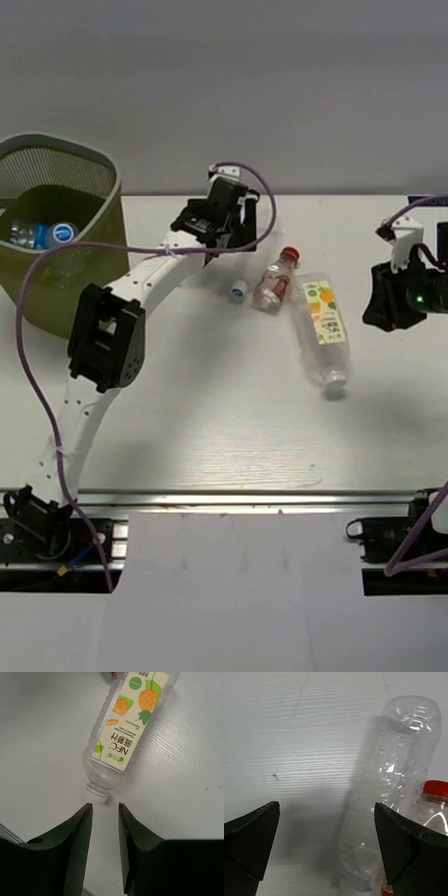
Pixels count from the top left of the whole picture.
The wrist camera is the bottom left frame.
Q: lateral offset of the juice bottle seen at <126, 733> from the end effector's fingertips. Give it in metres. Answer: About 0.024 m to the right.
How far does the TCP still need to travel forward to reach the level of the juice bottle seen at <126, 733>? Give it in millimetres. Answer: 131 mm forward.
